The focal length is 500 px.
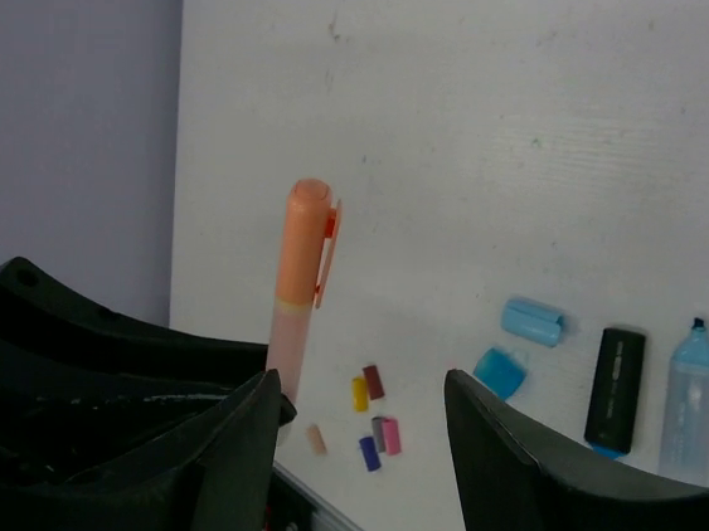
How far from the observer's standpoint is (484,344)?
37.0 cm

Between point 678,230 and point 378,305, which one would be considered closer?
point 678,230

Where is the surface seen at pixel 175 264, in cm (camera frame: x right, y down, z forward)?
(-25.7, -0.1, 71.8)

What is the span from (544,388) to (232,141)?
44.5cm

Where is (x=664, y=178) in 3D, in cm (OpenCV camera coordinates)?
(17.9, -5.1, 28.1)

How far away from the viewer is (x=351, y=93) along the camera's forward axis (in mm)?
453

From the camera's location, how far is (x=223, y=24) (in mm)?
596

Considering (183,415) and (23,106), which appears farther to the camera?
(23,106)

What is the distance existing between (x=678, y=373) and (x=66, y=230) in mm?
691

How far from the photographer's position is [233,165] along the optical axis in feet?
1.96

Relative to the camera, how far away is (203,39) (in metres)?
0.63

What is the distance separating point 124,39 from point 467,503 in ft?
2.37

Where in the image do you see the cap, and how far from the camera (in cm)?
(305,243), 16.4 cm

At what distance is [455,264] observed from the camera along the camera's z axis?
38.5cm

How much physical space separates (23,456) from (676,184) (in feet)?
1.10

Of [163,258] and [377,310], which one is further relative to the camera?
[163,258]

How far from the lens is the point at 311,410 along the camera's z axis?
518 millimetres

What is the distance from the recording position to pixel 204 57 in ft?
2.07
